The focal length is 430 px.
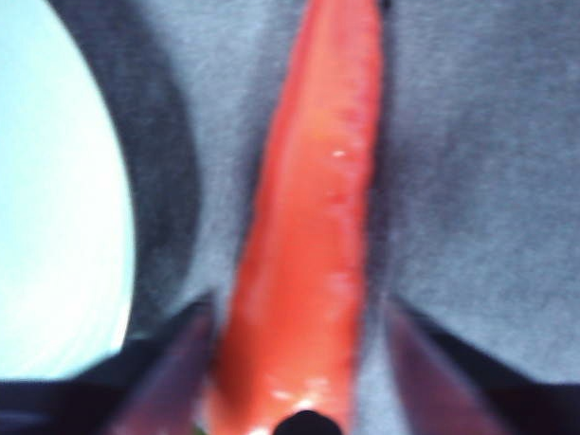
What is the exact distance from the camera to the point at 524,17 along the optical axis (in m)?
0.119

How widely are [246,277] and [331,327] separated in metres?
0.024

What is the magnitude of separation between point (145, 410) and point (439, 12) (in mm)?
125

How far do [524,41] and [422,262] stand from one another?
7.0 centimetres

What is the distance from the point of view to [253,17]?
0.132 metres

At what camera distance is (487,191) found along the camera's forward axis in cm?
12.8

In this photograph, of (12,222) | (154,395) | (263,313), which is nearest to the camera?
(154,395)

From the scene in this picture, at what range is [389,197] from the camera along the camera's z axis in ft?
0.435

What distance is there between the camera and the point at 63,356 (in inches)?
6.03

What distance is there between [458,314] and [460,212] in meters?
0.032

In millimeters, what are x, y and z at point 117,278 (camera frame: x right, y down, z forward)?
(-54, 19, 134)

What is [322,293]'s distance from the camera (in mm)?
102

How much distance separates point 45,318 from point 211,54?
10.9 cm

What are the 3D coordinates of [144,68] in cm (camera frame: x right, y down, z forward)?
(-4.7, -4.8, 13.9)

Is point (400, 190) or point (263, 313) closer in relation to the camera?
point (263, 313)

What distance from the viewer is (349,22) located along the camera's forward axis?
112 mm

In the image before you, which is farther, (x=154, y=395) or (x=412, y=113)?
(x=412, y=113)

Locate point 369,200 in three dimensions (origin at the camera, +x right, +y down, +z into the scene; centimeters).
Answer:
(2.5, -0.5, 13.4)

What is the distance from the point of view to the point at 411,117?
12.8 centimetres

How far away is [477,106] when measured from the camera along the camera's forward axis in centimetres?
12.5

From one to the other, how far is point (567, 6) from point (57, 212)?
168 millimetres

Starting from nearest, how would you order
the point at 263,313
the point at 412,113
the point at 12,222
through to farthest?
1. the point at 263,313
2. the point at 412,113
3. the point at 12,222

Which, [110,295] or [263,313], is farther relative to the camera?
[110,295]
